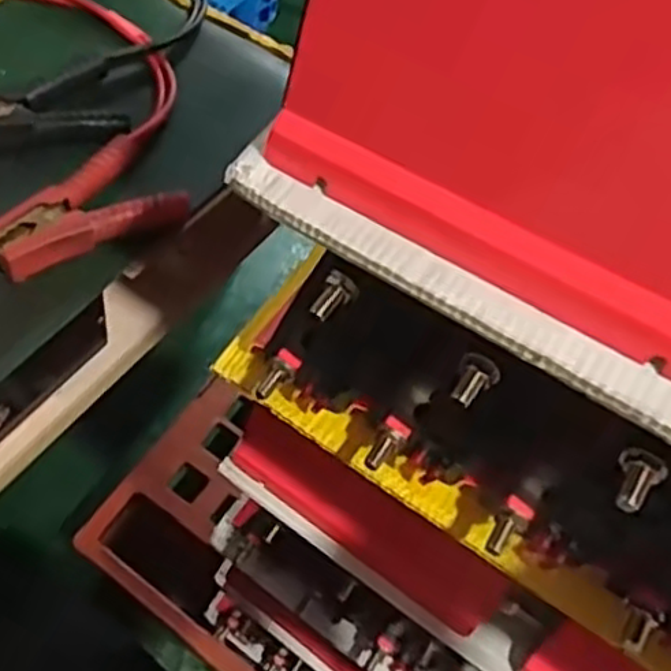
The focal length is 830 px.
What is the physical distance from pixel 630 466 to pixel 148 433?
0.974m

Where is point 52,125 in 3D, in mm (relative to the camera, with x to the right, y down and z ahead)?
(-213, -158, 579)

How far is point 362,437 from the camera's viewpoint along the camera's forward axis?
0.485 metres

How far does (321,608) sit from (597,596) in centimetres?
34.3

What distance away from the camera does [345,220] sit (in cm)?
35.2

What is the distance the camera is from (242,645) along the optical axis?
3.496 feet

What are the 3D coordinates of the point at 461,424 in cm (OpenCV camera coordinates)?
(5.8, 4.3, 44.2)

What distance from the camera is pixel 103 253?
54.7 centimetres

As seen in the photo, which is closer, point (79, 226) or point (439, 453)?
point (439, 453)

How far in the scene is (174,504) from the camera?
118.8 cm

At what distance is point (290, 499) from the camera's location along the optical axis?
62.9 cm

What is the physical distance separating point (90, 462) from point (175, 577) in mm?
206

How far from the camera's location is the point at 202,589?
119.8 centimetres

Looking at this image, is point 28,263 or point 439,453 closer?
point 439,453

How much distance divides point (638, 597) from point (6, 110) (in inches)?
19.88

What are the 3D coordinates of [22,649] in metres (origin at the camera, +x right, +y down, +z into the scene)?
(-0.399, 0.394, 1.018)

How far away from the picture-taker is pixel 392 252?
0.345 metres

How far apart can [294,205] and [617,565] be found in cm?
23.8

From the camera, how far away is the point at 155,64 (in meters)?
0.649

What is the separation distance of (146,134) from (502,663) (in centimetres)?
44.4
